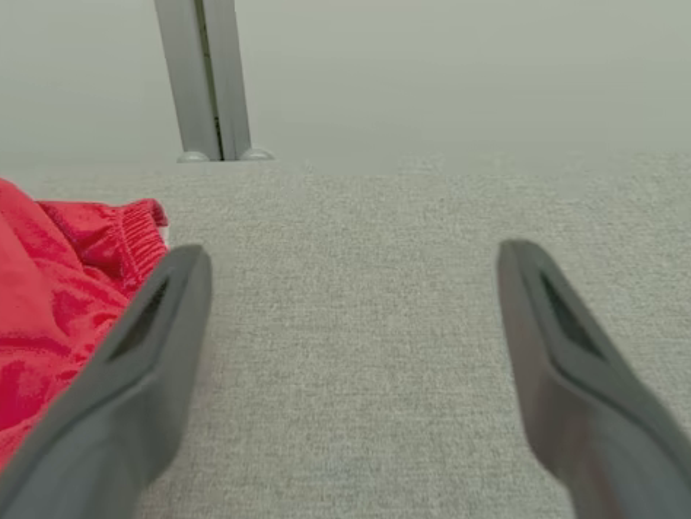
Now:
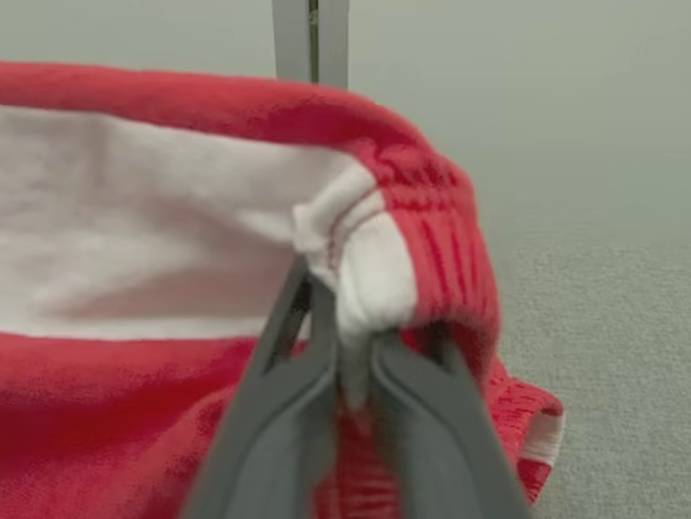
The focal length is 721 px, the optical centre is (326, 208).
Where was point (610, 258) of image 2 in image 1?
[505, 197]
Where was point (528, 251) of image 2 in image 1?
[418, 198]
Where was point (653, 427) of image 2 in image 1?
hidden
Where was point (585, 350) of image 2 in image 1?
[473, 301]
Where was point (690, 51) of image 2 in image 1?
out of view
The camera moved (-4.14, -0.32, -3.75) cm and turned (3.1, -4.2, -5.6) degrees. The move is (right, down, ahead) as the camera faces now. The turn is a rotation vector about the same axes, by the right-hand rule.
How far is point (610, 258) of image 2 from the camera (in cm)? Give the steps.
Same point in image 1: (505, 197)
Lens distortion: small
Corrected for the turn = (505, 197) rotated by (-3.1, 4.2, 5.6) degrees = (561, 257)
Shift in x = 561 - 610 = -49 px
Pixels from centre = 561 - 326 = 235 px
Depth = (focal length * move right - pixels from centre * move ahead) / shift = (721 * (-4.14) - 235 * (-3.75)) / (-49) = (-2984.94 - (-881.25)) / (-49) = -2103.69 / (-49) = 42.9 cm
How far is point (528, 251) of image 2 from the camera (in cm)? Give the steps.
Same point in image 1: (418, 198)
Lens distortion: small
Corrected for the turn = (418, 198) rotated by (-3.1, 4.2, 5.6) degrees = (471, 249)
Shift in x = 471 - 528 = -57 px
Pixels from centre = 471 - 326 = 145 px
Depth = (focal length * move right - pixels from centre * move ahead) / shift = (721 * (-4.14) - 145 * (-3.75)) / (-57) = (-2984.94 - (-543.75)) / (-57) = -2441.19 / (-57) = 42.8 cm
